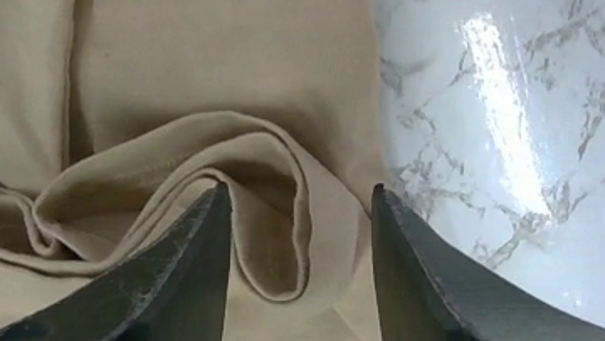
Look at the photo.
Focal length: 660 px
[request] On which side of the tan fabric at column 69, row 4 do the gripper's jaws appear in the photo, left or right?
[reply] right
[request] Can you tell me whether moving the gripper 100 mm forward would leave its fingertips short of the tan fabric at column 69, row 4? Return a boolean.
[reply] false
